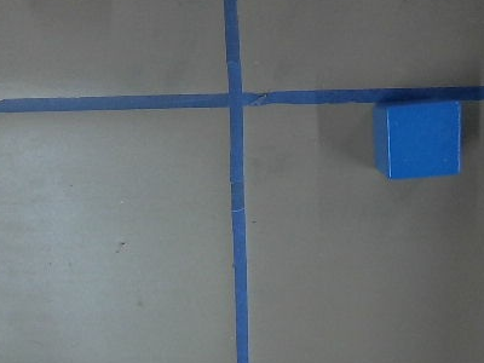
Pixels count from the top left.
From the image, the width of the blue block is estimated at 6 cm.
Looking through the camera, the blue block is about 38 cm away.
